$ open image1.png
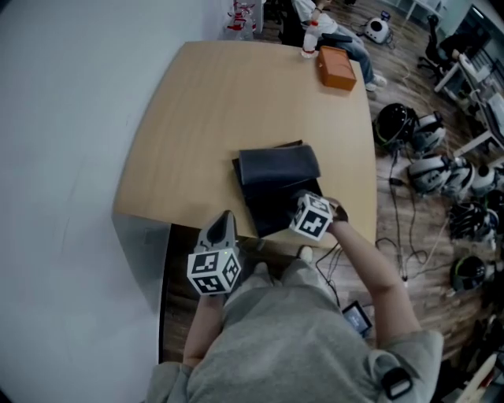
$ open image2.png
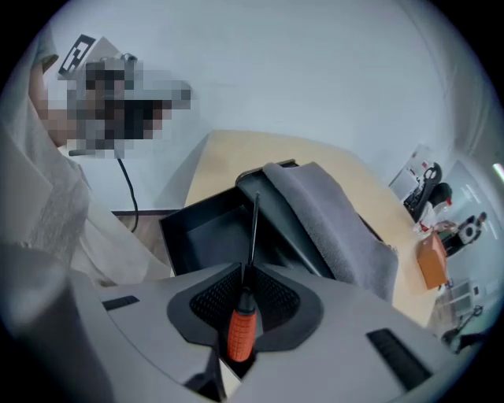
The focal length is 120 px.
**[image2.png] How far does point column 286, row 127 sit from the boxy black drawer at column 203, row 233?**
Around 697 millimetres

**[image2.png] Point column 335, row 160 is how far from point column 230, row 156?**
Around 528 millimetres

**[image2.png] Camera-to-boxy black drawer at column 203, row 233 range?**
Around 187 millimetres

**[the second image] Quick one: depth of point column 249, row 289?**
Around 95 millimetres

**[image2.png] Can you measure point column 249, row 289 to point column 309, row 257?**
Around 76 millimetres

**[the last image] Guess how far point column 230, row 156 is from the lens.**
Around 403 millimetres

